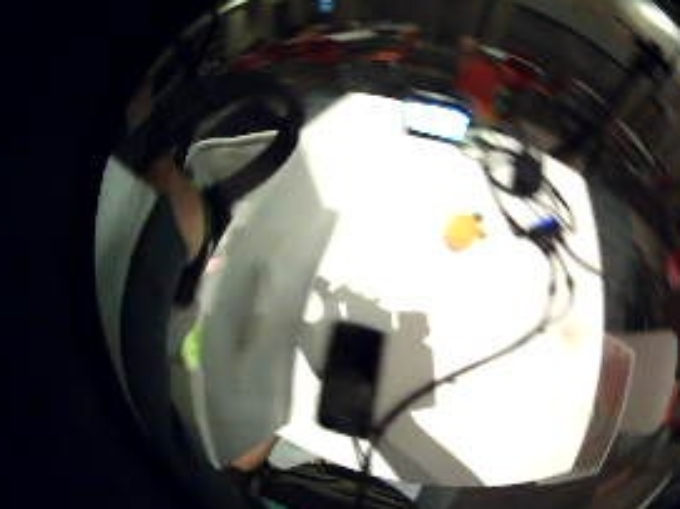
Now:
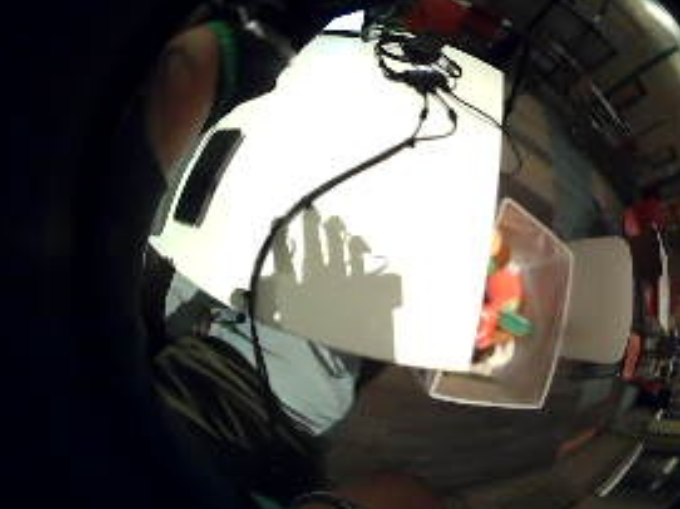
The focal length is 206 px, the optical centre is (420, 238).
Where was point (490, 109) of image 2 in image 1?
[591, 250]
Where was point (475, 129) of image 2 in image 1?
[585, 286]
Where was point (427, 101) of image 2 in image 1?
[553, 269]
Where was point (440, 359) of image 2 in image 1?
[554, 472]
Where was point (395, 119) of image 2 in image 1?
[535, 306]
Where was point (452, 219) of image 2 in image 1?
[574, 391]
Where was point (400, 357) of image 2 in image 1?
[533, 479]
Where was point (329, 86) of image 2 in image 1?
[463, 261]
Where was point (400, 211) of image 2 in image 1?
[545, 401]
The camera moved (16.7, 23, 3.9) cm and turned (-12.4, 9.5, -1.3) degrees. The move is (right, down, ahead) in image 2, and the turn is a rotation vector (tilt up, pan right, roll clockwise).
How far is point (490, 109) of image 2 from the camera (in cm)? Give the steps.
In image 1: (591, 250)
Lens distortion: too large to triangulate
Estimated depth ≈ 37.0 cm
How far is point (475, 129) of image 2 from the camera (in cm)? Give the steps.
In image 1: (585, 286)
Lens distortion: too large to triangulate
Estimated depth ≈ 33.2 cm
